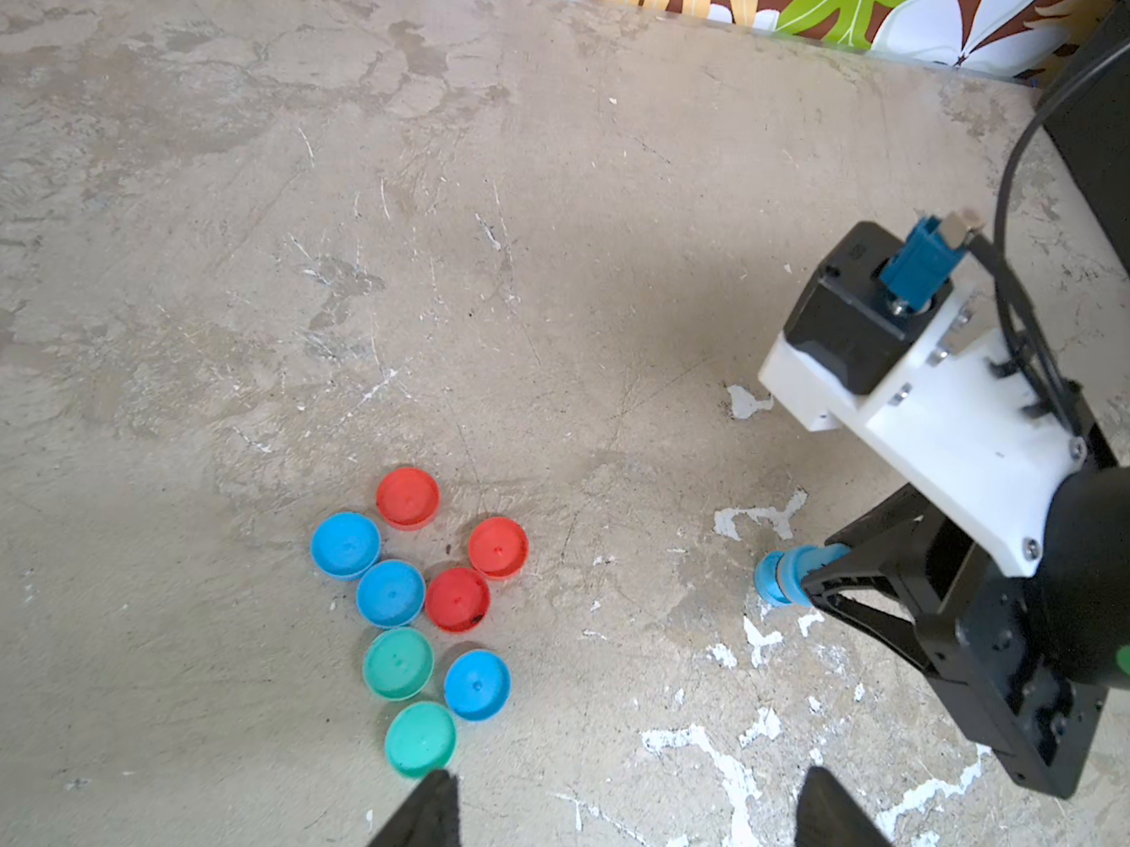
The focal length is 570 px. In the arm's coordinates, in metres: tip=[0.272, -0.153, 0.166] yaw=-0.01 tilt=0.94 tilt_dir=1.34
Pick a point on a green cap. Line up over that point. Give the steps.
Green cap: at (419, 736)
Spot straight below the gripper: (525, 782)
Offset right in the image ≈ -0.043 m
Offset up in the image ≈ 0.016 m
Image right, in the arm's axes = (cos(yaw), sin(yaw)) = (cos(-0.01), sin(-0.01)) = (1.000, -0.010)
Image up, in the arm's axes = (-sin(yaw), cos(yaw)) = (0.010, 1.000)
Move = offset right · image right + offset up · image up = -0.043 · (1.000, -0.010) + 0.016 · (0.010, 1.000) = (-0.043, 0.016) m
New position = tip + move = (0.272, -0.153) + (-0.043, 0.016) = (0.229, -0.137) m
Length of the move = √((-0.043)² + 0.016²) = 0.046 m
Lined up to begin with (within 0.02 m)? 0.046 ≥ 0.02, so no
